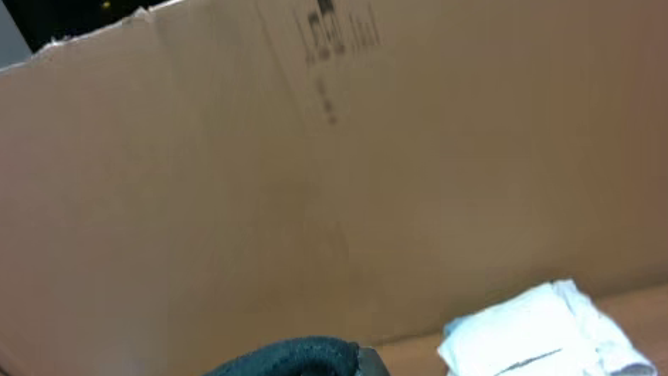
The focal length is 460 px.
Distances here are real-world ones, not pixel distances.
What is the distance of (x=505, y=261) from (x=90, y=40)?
0.787 m

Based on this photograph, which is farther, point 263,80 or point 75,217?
point 75,217

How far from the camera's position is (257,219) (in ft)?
2.686

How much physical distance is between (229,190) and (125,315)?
1.287 ft

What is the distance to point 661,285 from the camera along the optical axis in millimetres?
854

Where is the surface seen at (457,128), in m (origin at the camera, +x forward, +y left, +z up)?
(0.737, -0.199, 0.095)

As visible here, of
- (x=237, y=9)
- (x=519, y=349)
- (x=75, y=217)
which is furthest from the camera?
(x=75, y=217)

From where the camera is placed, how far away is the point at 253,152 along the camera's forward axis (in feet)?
2.482

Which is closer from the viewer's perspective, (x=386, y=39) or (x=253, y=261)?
(x=386, y=39)

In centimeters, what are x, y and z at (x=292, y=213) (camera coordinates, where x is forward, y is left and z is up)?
(81.2, 7.1, -4.5)

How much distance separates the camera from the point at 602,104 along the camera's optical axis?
71.5 cm

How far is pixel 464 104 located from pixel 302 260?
0.401 meters

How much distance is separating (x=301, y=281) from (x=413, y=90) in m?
0.420

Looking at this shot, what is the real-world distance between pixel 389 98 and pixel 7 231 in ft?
2.399

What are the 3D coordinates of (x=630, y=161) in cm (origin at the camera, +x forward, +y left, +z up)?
(75.9, -50.0, 4.5)

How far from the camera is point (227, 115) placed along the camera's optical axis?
72.8cm

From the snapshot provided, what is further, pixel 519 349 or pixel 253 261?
pixel 253 261

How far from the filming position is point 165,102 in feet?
2.356

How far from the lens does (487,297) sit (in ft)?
2.957

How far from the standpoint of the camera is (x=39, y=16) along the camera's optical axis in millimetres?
1734

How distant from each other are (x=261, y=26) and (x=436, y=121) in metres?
0.301

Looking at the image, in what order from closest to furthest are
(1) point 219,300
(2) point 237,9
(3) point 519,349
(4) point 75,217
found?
1. (2) point 237,9
2. (3) point 519,349
3. (4) point 75,217
4. (1) point 219,300

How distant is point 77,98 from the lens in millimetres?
718
